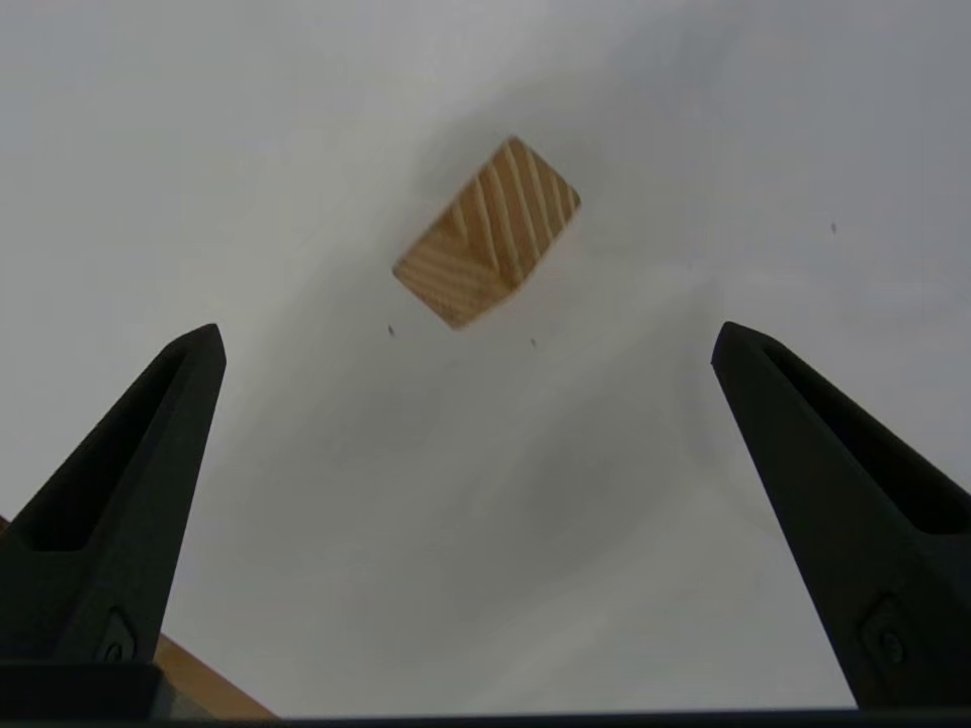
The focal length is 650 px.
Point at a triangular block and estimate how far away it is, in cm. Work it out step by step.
Position in the image: (488, 234)
Endpoints: (429, 307), (552, 168)
Apparent size = √((552 − 429)² + (307 − 168)²) = 186 px
Physical size ≈ 4.8 cm
Depth = focal length × physical size / apparent size = 650 × 4.8 / 186 = 16.8 cm
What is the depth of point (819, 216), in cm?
16.2
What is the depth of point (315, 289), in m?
0.183
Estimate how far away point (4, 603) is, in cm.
6.6
